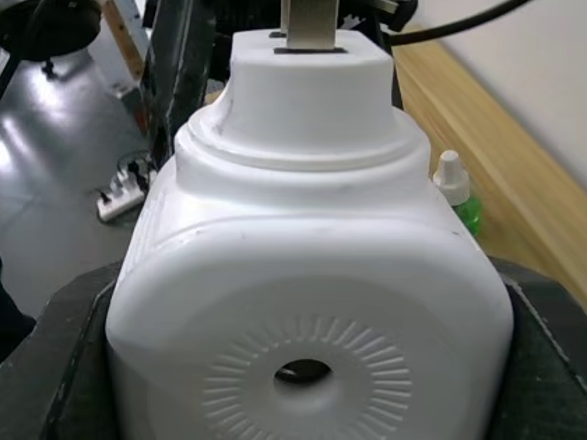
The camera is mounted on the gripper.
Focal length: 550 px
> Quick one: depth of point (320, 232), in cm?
6.8cm.
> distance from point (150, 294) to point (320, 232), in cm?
2.3cm.
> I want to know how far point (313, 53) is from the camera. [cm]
7.3cm.
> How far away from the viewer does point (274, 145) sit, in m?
0.071m.
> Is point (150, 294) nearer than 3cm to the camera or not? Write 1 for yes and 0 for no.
0
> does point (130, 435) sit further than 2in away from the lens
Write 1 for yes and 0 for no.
1
